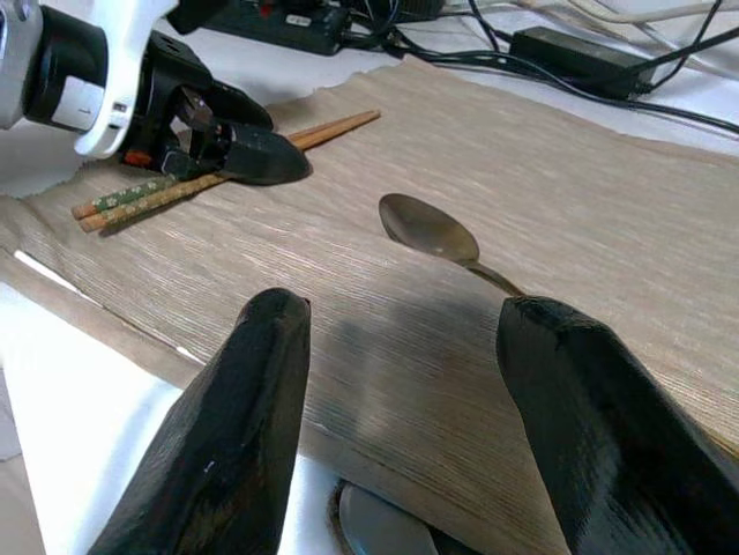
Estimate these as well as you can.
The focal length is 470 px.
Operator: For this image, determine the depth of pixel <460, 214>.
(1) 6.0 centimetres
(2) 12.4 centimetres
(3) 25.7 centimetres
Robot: 3
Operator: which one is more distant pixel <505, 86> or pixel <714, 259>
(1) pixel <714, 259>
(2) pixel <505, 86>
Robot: 2
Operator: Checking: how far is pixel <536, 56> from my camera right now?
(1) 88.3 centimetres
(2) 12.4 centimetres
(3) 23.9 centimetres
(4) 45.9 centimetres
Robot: 4
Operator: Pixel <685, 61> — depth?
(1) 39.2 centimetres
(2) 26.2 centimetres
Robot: 1
